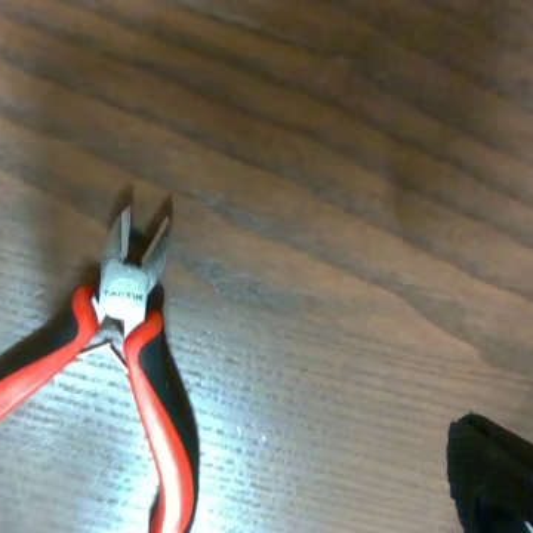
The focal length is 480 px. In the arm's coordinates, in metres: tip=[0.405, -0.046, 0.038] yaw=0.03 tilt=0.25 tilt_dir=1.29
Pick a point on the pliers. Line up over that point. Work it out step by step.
Pliers: at (113, 324)
Spot straight below the gripper: (199, 346)
Gap right in the picture ≈ -0.025 m
Gap up in the picture ≈ 0.007 m
Picture right, in the arm's axes = (cos(yaw), sin(yaw)) = (cos(0.03), sin(0.03)) = (1.000, 0.030)
Picture up, in the arm's axes = (-sin(yaw), cos(yaw)) = (-0.030, 1.000)
Move = gap right · picture right + gap up · picture up = -0.025 · (1.000, 0.030) + 0.007 · (-0.030, 1.000) = (-0.025, 0.006) m
Target = tip + move = (0.405, -0.046) + (-0.025, 0.006) = (0.380, -0.040) m
Distance to move = √((-0.025)² + 0.006²) = 0.026 m
Lined up to begin with (within 0.02 m)? 0.026 ≥ 0.02, so no
